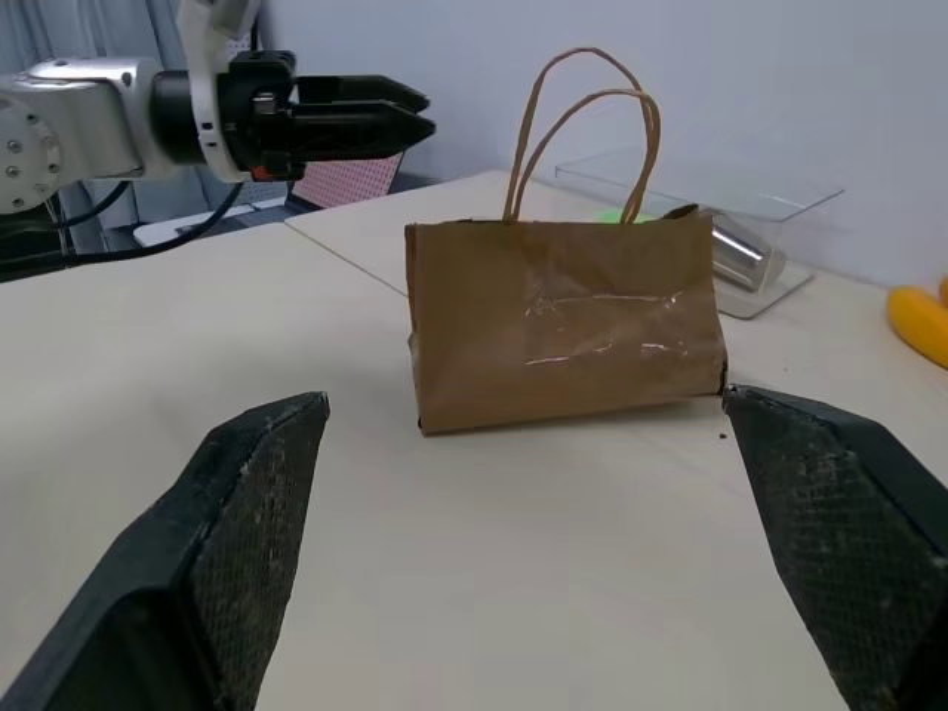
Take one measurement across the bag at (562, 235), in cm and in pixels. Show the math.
True span ≈ 19.9 cm
Endpoints: (406, 253), (710, 218)
Span in the image = √((710 − 406)² + (253 − 218)²) = 306 px
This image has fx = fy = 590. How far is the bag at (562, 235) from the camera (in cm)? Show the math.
Distance = focal length × true span ÷ span in the image = 590 × 19.9 ÷ 306 = 38.4 cm
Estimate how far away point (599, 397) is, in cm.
38.5
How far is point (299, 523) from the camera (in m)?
0.087
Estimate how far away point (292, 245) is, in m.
0.678
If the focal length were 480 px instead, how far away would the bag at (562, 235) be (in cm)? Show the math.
Distance = focal length × true span ÷ span in the image = 480 × 19.9 ÷ 306 = 31.2 cm
